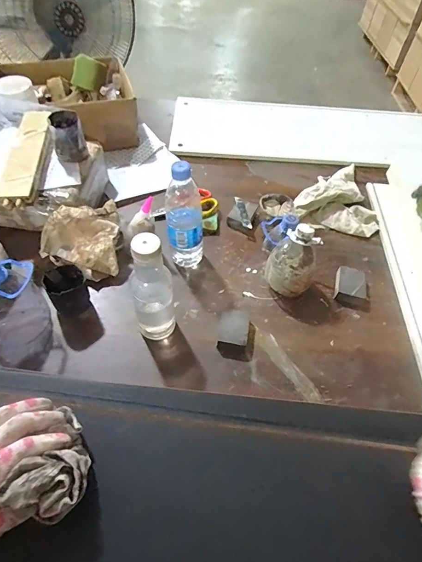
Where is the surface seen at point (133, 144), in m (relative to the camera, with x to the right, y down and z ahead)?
(-0.193, -0.339, 0.913)

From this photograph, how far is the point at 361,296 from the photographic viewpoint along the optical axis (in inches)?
25.88

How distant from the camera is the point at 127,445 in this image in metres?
0.376

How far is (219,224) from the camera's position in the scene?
77.1cm

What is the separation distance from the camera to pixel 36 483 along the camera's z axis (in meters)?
0.301

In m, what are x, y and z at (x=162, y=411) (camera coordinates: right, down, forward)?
(-0.054, 0.148, 0.405)

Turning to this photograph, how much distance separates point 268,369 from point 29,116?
2.265 feet

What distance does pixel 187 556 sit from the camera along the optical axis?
0.338 m

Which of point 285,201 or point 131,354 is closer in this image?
point 131,354

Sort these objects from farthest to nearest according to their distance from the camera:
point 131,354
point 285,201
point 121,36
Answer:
point 121,36, point 285,201, point 131,354

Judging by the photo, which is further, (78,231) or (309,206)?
(309,206)

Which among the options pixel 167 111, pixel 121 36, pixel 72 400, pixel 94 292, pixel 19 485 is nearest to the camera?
pixel 19 485

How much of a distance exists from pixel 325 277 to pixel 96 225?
17.58 inches

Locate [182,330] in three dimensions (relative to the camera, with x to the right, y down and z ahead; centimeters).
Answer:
(-4.8, 8.5, 61.6)

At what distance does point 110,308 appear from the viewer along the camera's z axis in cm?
64.1

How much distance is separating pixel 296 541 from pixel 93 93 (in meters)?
1.007

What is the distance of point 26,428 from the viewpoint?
0.340 meters

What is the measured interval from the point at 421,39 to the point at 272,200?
219.7cm

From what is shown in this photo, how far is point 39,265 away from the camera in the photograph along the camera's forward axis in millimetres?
703

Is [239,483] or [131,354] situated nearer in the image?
[239,483]

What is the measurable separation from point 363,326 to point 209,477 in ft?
1.341

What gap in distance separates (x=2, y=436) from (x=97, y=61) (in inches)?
34.91

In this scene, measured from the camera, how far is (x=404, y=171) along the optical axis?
35.80 inches
